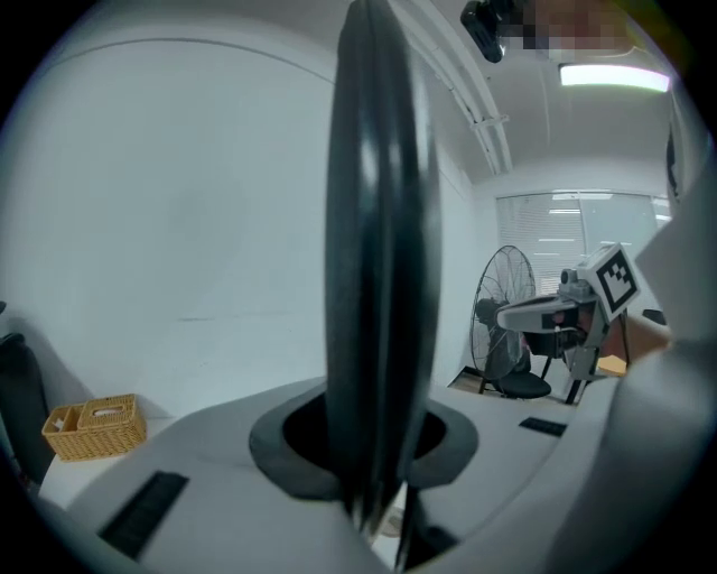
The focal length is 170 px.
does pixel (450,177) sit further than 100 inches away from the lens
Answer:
no
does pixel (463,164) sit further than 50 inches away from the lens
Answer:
yes
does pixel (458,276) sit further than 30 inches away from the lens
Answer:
yes
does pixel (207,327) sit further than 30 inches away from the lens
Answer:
no
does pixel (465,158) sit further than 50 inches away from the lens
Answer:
yes
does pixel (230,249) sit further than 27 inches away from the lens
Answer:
no
